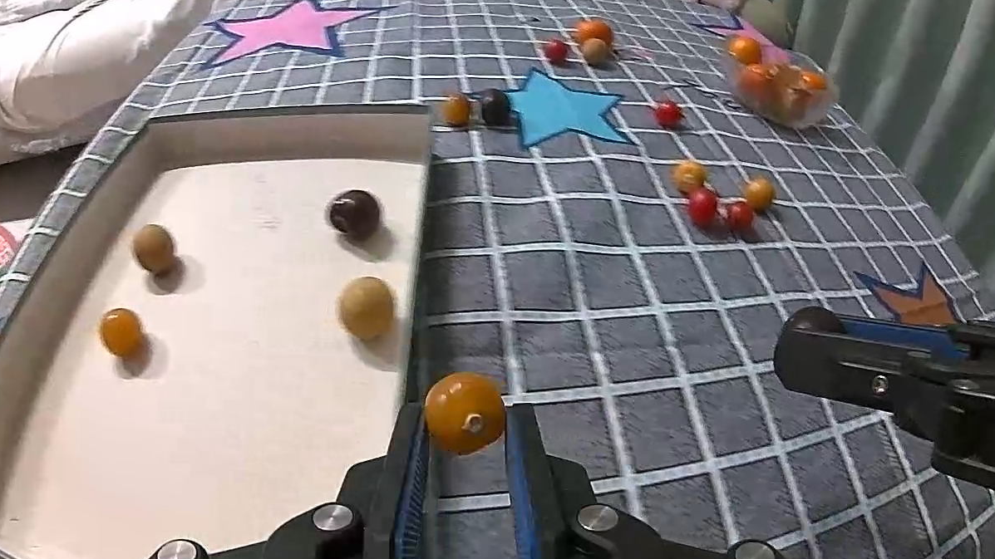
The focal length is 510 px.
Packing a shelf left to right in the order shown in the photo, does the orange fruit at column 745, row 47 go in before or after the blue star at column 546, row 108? After
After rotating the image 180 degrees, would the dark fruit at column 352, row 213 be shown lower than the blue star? No
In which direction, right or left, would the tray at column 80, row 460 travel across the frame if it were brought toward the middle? Right
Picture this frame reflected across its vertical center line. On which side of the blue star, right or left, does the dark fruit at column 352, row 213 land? Right
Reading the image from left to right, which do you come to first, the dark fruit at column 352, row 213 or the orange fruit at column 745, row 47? The dark fruit
